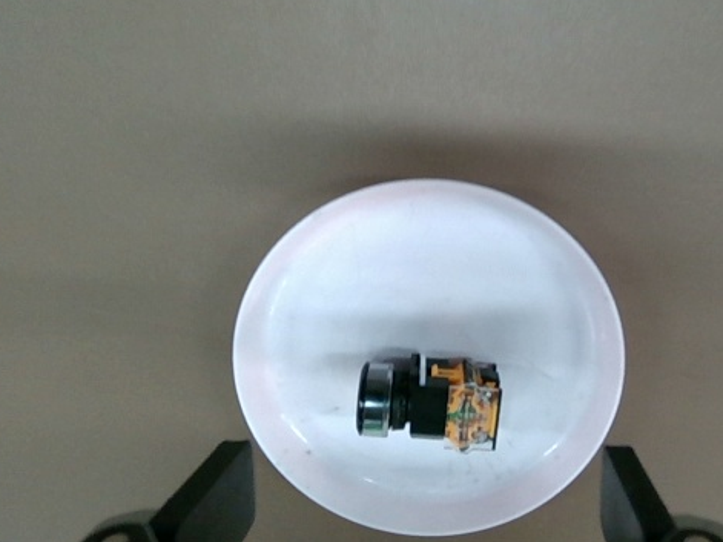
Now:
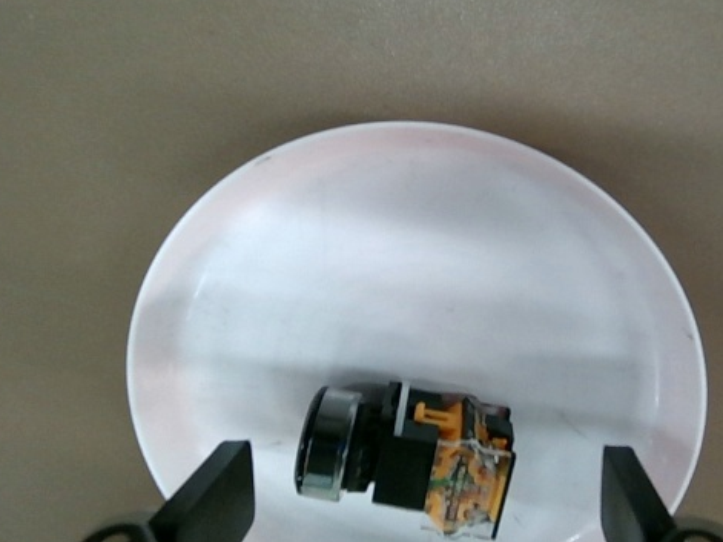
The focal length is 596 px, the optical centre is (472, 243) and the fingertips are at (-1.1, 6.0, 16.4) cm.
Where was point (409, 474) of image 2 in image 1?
[433, 411]
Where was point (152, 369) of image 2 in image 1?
[248, 364]
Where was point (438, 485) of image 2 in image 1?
[452, 417]
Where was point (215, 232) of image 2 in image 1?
[282, 266]
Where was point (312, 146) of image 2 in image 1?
[343, 203]
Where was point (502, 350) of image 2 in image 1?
[486, 325]
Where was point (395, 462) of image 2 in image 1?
[422, 405]
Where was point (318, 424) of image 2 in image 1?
[368, 386]
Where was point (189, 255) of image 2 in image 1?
[268, 283]
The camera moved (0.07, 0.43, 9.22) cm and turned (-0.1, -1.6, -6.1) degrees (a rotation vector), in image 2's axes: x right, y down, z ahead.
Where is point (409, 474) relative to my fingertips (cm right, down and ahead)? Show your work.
Same point in image 1: (433, 411)
Lens distortion: small
Corrected for the turn = (433, 411) rotated by (0.1, 1.6, 6.1) degrees = (432, 405)
Parallax in y = 405 - 474 = -69 px
Pixels from centre = 405 - 243 = 162 px
Depth = (focal length * move down - pixels from centre * move ahead) / parallax = (596 * 0.43 - 162 * 9.22) / (-69) = (256.28 - 1493.64) / (-69) = -1237.36 / (-69) = 17.9 cm
Right of the camera = (x - centre x) * depth / focal length = (409 - 472) * 17.9 / 596 = -1.9 cm
Down from the camera = (y - centre y) * depth / focal length = (474 - 243) * 17.9 / 596 = 6.9 cm
From the fingertips = (right, down, depth) - fingertips = (-1.9, 6.9, 17.9) - (-1.1, 6.0, 16.4) = (-0.8, 0.9, 1.5) cm
Between the fingers? maybe
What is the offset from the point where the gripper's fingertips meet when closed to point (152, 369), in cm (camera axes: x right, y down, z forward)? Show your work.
Same point in image 1: (248, 364)
Lens distortion: small
Corrected for the turn = (248, 364) rotated by (0.1, 1.6, 6.1) degrees = (255, 338)
Parallax in x = 255 - 152 = 103 px
Pixels from centre = 255 - 472 = -217 px
Depth = (focal length * move right - pixels from centre * move ahead) / parallax = (596 * 0.07 - (-217) * 9.22) / 103 = (41.72 - (-2000.74)) / 103 = 2042.46 / 103 = 19.8 cm
Right of the camera = (x - centre x) * depth / focal length = (152 - 472) * 19.8 / 596 = -10.6 cm
Down from the camera = (y - centre y) * depth / focal length = (369 - 243) * 19.8 / 596 = 4.2 cm
From the fingertips = (right, down, depth) - fingertips = (-10.6, 4.2, 19.8) - (-1.1, 6.0, 16.4) = (-9.5, -1.8, 3.4) cm
Between the fingers? no
